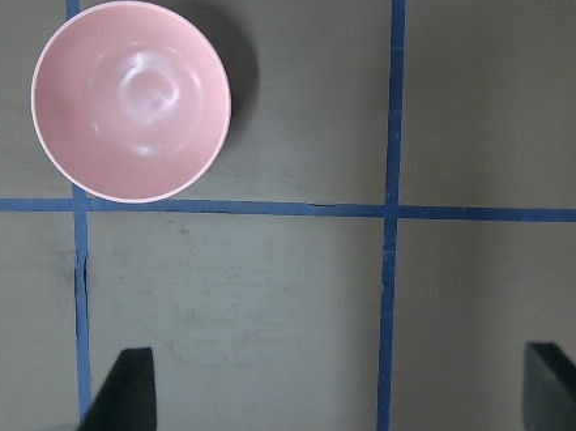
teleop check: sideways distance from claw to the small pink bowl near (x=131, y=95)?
left: 5.1 inches
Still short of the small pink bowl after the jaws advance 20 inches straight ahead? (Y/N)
N
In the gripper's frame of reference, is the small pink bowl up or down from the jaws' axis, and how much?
up: 2.3 inches
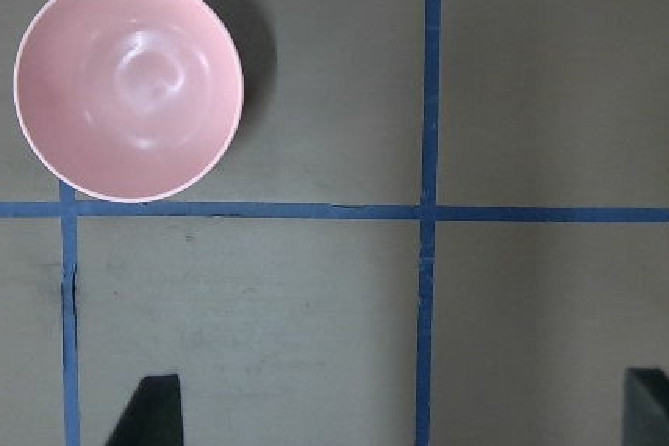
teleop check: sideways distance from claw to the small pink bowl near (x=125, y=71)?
left: 6.0 inches
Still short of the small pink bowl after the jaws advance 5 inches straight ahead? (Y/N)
Y
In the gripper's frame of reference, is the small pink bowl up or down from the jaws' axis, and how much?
up: 2.4 inches
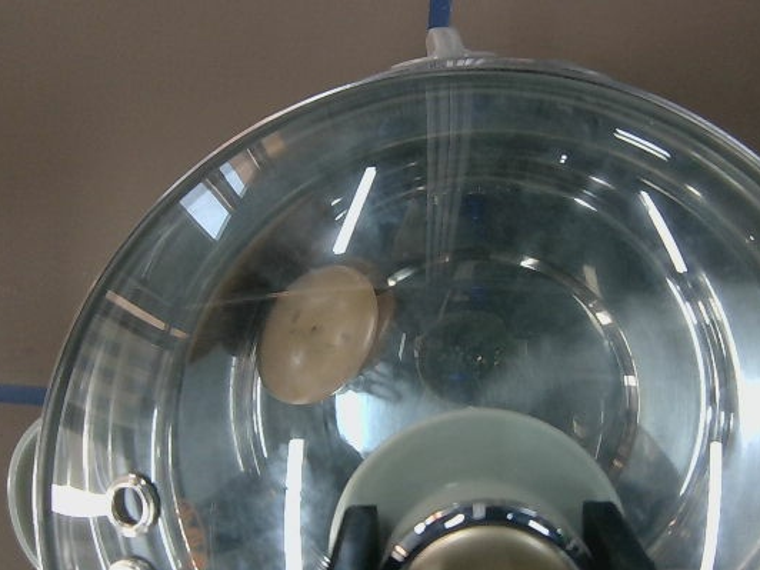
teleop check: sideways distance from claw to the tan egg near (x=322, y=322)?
left: 1.9 inches
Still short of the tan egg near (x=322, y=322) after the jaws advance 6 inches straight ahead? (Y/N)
N
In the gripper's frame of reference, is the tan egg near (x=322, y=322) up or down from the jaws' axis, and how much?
up: 1.6 inches
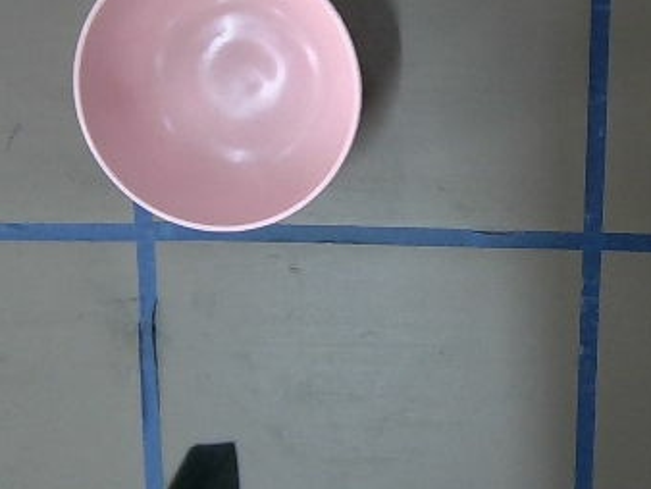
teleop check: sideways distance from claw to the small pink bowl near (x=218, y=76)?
left: 5.0 inches
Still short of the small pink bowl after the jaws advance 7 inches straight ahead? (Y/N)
Y
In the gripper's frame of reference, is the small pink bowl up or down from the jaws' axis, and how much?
up: 2.2 inches
